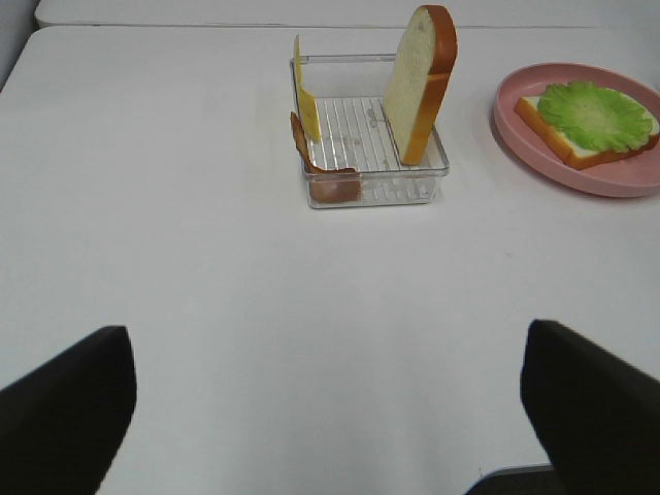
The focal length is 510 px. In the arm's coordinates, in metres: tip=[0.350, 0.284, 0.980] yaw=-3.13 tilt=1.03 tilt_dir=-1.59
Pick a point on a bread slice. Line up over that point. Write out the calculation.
Bread slice: at (427, 51)
Spot straight below the gripper: below the image
Error right in the image ≈ 0.100 m
Error up in the image ≈ 0.355 m
Image right, in the arm's axes = (cos(yaw), sin(yaw)) = (cos(-3.13), sin(-3.13)) = (-1.000, -0.012)
Image up, in the arm's axes = (-sin(yaw), cos(yaw)) = (0.012, -1.000)
Move = error right × image right + error up × image up = 0.100 × (-1.000, -0.012) + 0.355 × (0.012, -1.000) = (-0.096, -0.356) m
New position = tip + move = (0.350, 0.284) + (-0.096, -0.356) = (0.254, -0.072) m
Distance to move = √((-0.096)² + (-0.356)²) = 0.369 m
Lined up before moving (within 0.02 m)? 0.369 ≥ 0.02, so no
